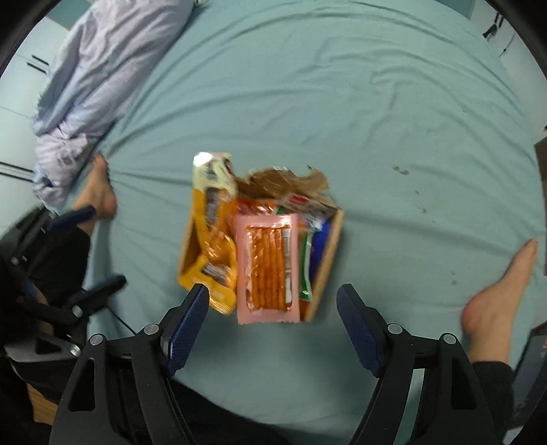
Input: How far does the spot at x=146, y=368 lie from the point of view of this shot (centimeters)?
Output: 5.1 cm
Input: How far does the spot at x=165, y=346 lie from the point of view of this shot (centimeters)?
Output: 6.6 cm
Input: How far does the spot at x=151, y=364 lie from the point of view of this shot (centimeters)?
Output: 5.3 cm
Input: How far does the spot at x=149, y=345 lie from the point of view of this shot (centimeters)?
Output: 6.4 cm
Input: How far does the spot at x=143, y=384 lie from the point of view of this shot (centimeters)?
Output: 4.4 cm
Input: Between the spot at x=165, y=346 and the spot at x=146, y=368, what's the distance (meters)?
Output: 0.015 m
